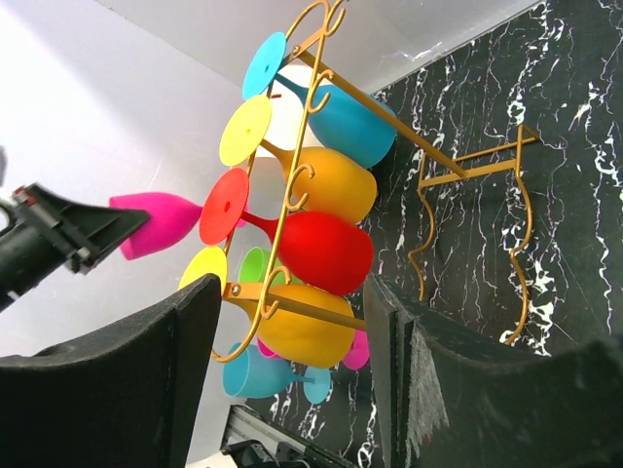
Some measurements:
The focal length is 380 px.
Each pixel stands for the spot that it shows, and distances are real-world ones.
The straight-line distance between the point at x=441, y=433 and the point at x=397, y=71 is 32.1 inches.
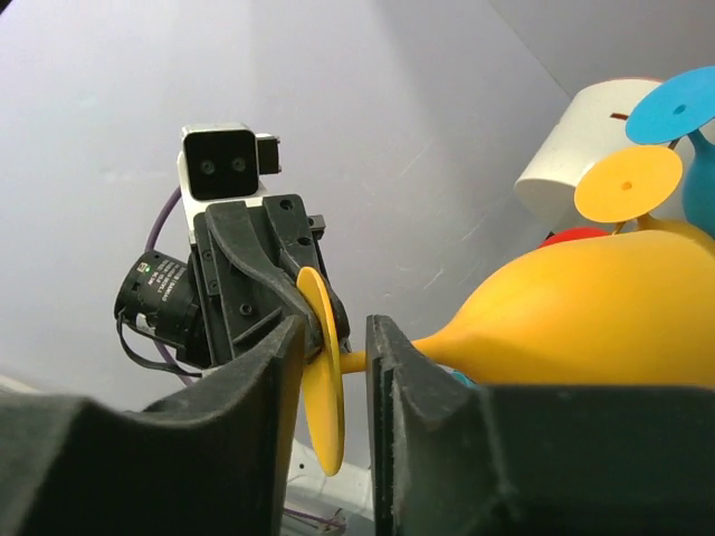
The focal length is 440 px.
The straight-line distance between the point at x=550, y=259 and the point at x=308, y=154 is 25.5 inches.
